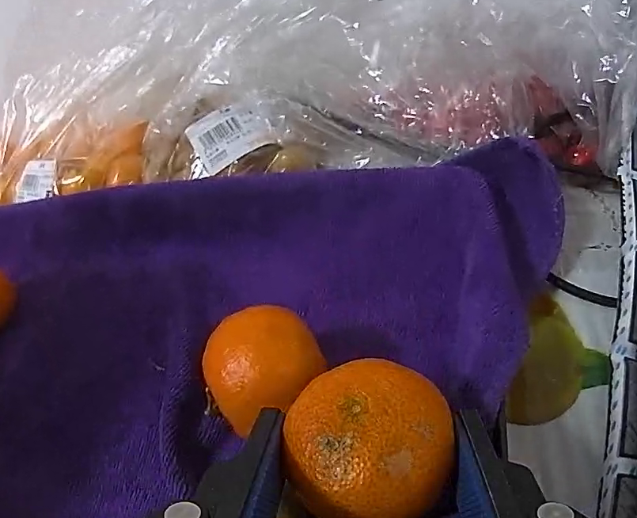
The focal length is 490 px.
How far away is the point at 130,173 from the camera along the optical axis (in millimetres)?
289

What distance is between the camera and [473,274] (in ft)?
0.515

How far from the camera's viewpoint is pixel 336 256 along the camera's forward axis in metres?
0.205

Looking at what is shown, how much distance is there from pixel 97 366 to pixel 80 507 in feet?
0.215

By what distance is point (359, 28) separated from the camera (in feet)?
0.840

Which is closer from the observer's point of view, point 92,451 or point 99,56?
point 92,451

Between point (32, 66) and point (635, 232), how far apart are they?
415mm

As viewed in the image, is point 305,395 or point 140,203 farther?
point 140,203

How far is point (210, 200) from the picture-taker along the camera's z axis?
8.89 inches

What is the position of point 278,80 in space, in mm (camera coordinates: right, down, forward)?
(-24, -99, 257)

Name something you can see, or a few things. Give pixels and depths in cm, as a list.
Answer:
- towel (202, 250): 23.1 cm

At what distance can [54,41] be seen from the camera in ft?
1.023

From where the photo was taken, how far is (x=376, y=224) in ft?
0.654

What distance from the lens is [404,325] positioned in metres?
0.178

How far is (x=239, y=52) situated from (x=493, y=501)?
274 millimetres

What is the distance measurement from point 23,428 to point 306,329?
0.139 metres

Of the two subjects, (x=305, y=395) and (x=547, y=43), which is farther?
(x=547, y=43)

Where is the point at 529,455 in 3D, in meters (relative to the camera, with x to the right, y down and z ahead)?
(0.067, 0.063, 0.137)
